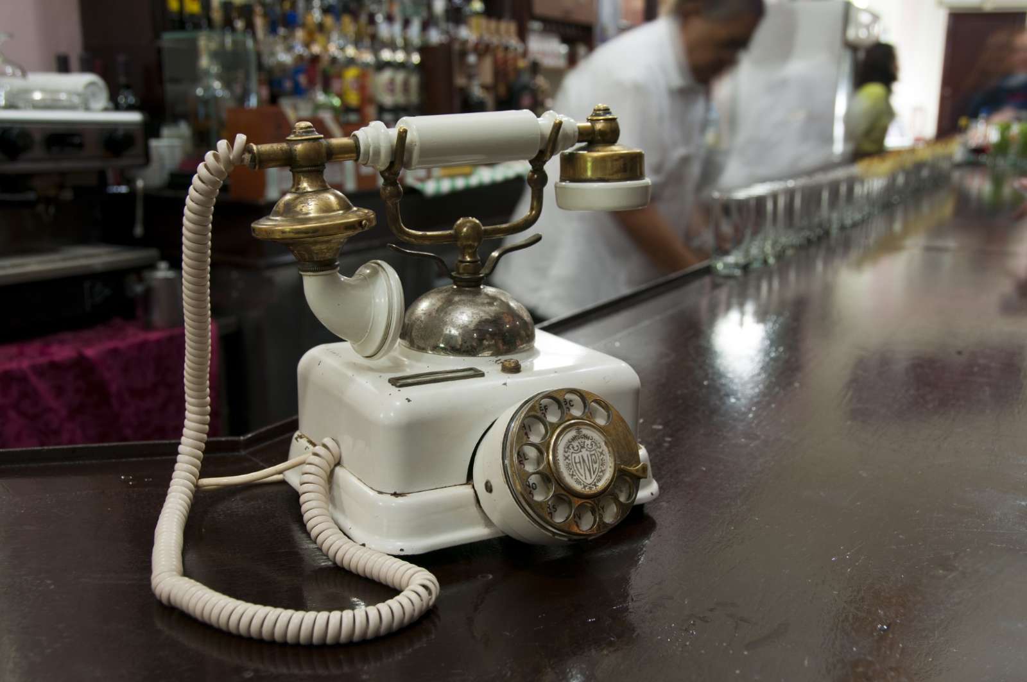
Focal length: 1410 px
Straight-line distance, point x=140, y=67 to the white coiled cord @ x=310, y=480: 1.828 m.
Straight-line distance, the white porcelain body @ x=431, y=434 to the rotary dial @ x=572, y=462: 0.073 m.
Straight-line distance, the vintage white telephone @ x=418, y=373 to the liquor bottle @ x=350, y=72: 2.213 m.
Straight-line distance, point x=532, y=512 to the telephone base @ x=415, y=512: 0.060 m.
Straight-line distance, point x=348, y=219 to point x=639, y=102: 1.416 m.
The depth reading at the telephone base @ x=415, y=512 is 0.703 m.
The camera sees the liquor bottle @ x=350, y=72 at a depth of 2.857 m.
